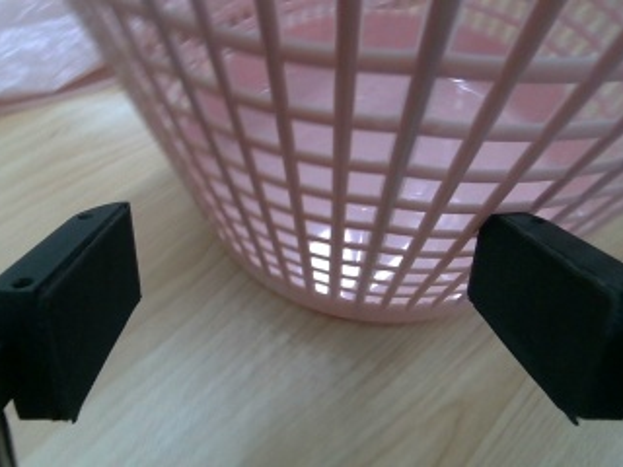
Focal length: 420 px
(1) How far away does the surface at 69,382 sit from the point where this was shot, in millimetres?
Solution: 69
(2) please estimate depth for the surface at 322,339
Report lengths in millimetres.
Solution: 183
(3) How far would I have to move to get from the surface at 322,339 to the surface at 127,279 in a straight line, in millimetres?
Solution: 107
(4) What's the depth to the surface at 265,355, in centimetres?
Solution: 17.9
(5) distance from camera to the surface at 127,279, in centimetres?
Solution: 9.3
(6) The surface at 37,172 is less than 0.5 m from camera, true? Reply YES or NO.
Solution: YES
